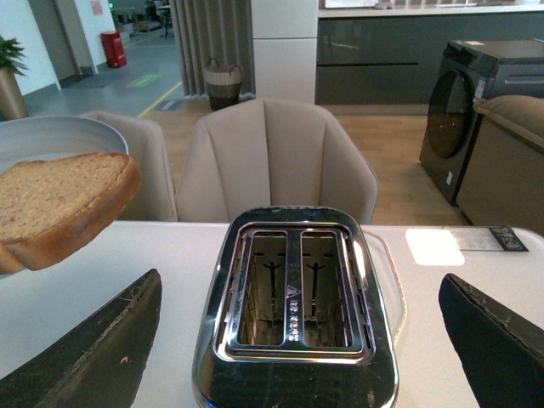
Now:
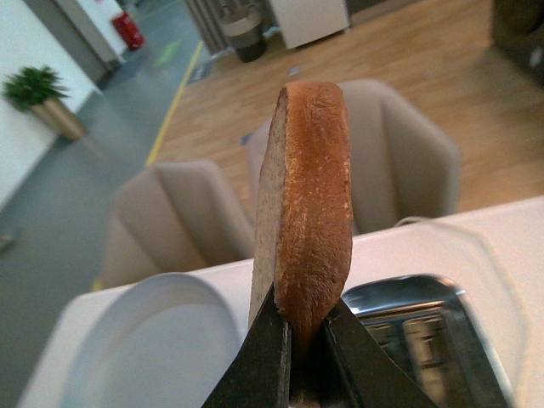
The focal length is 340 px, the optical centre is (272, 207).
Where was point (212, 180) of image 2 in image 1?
[152, 138]
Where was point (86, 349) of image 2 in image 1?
out of view
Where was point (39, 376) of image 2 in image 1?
out of view
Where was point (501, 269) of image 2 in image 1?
[393, 266]
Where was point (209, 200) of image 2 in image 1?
[142, 157]
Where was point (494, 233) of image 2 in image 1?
[393, 241]
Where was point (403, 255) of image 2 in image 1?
hidden
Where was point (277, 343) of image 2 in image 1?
on the gripper
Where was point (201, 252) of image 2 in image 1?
hidden
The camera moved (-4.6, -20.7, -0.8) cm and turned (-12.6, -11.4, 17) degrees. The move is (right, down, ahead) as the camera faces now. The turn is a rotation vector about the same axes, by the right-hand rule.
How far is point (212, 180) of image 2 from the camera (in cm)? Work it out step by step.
In image 1: (152, 138)
Lens distortion: small
With the camera's turn undone = (152, 138) rotated by (12.6, 11.4, -17) degrees = (193, 92)
Disparity in y = 92 - 180 = -88 px
Pixels from centre = 92 - 207 = -115 px
Depth = (focal length * move down - pixels from centre * move ahead) / disparity = (340 * (-20.7) - (-115) * (-0.8)) / (-88) = (-7038 - 92) / (-88) = -7130 / (-88) = 81.0 cm
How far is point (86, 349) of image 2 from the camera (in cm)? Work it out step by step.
In image 1: out of view, so can't triangulate
Estimated depth ≈ 33.5 cm
